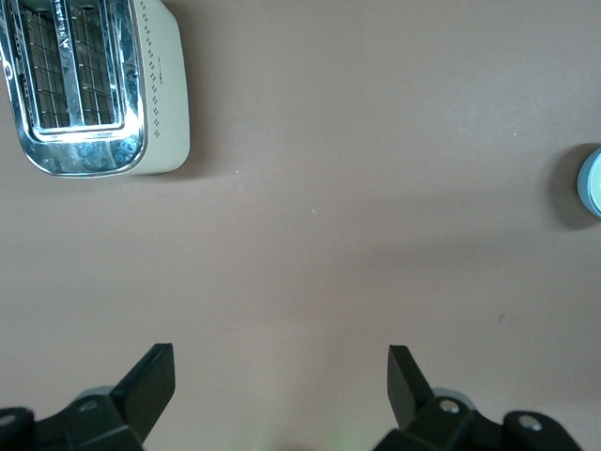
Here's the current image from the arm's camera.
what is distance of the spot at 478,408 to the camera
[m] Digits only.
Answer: 0.644
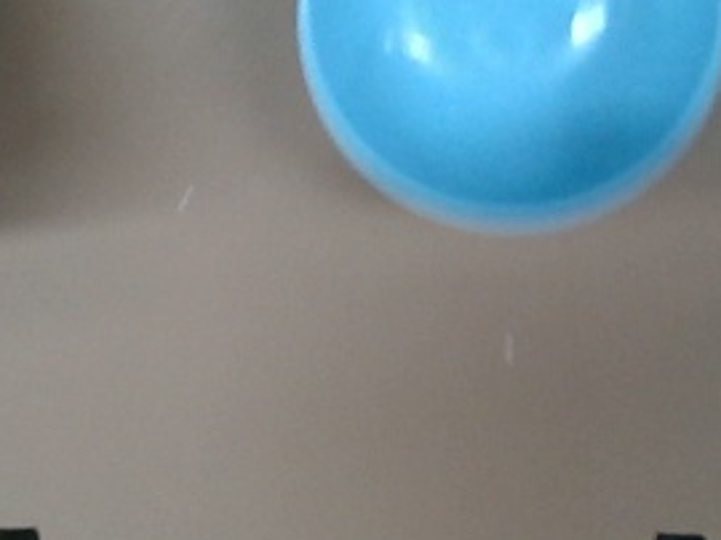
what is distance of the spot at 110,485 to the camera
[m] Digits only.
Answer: 0.453
